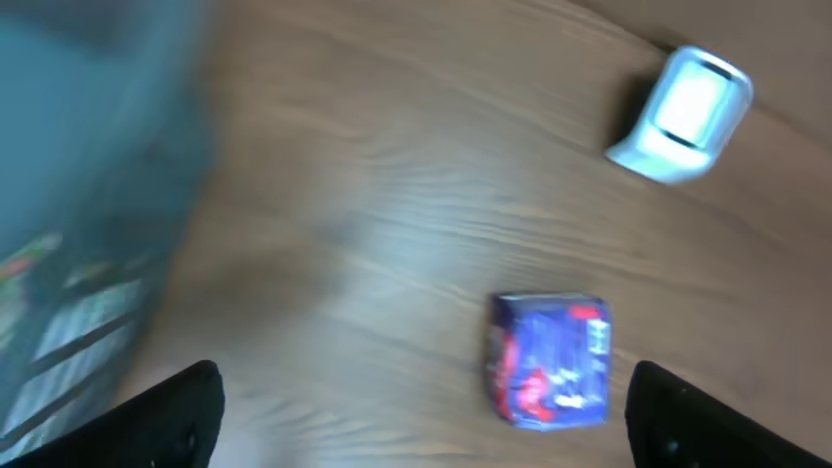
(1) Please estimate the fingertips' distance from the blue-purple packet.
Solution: About 37.0 centimetres.
